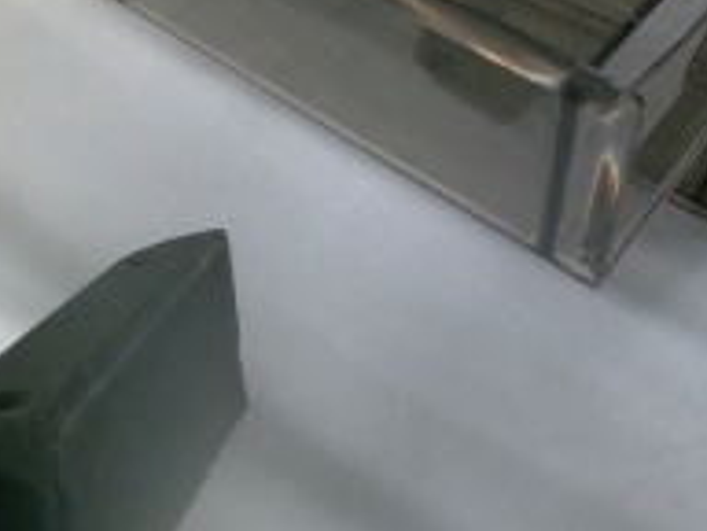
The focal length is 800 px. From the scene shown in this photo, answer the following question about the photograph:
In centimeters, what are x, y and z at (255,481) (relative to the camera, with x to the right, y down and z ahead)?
(-1.6, 3.7, 14.7)

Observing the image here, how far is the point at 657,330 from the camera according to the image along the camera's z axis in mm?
155

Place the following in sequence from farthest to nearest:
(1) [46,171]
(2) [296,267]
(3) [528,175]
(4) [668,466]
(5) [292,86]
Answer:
(1) [46,171], (2) [296,267], (4) [668,466], (5) [292,86], (3) [528,175]

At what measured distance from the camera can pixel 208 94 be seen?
0.667 feet

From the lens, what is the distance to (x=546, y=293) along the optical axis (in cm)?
16.3

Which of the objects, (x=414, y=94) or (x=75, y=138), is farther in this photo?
(x=75, y=138)

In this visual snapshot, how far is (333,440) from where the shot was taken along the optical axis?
0.150m

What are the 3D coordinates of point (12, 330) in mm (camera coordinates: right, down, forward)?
(-63, 12, 170)

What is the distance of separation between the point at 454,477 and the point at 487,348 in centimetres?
2.6

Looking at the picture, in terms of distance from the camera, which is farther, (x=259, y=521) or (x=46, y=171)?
(x=46, y=171)

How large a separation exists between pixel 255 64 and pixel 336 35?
20mm

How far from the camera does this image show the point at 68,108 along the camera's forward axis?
204 mm

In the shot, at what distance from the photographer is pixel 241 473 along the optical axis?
5.84 inches

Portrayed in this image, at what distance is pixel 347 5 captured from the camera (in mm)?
81

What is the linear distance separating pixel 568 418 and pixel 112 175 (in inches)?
4.46

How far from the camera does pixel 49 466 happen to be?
0.216 feet

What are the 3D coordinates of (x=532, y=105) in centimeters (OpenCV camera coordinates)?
(1.6, -1.4, 7.0)

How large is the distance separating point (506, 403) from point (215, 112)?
10.0 cm

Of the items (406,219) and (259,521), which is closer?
(259,521)

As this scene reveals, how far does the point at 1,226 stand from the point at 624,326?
0.131 m

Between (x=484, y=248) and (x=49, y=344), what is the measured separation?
110 millimetres

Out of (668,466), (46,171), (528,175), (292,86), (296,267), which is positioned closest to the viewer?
(528,175)

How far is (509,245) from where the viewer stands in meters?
0.170
